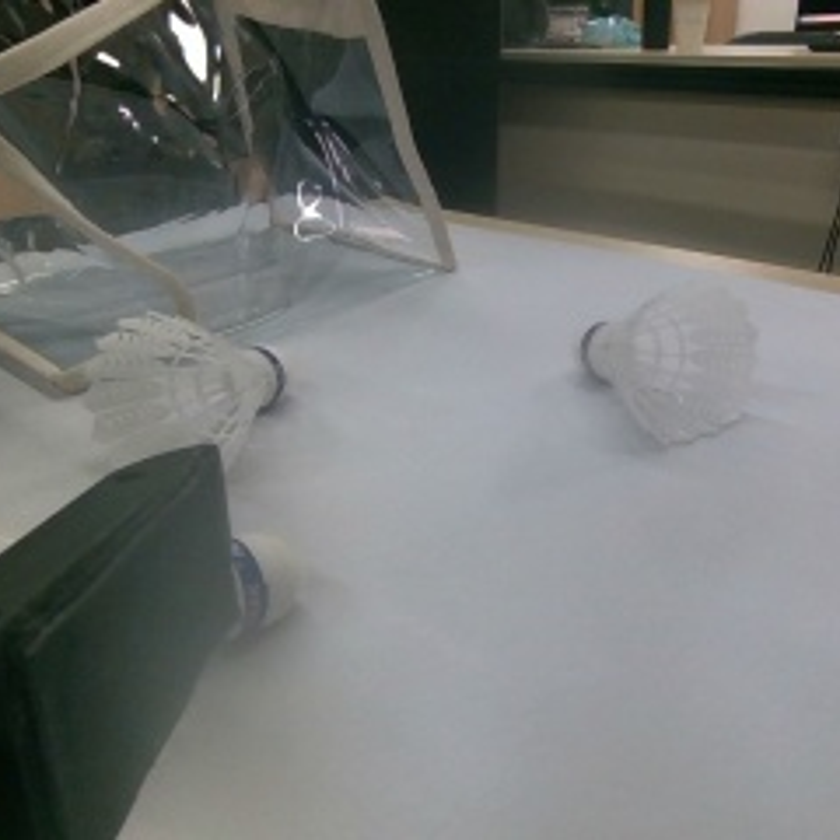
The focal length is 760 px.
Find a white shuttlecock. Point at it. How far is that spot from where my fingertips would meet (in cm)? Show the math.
Where the fingertips would meet: pixel (584, 477), depth ≈ 11.2 cm
White shuttlecock: pixel (670, 355), depth ≈ 31.0 cm
Ahead = object depth − fingertip depth = 31.0 − 11.2 = 19.8 cm
Right of the fingertips ≈ 5.1 cm
Down from the fingertips ≈ -3.5 cm
Total distance = √(ahead² + right² + down²) = √(19.8² + 5.1² + (-3.5)²) = 20.7 cm
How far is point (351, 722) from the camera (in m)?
0.182
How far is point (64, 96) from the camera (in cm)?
33.5
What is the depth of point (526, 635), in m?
0.206
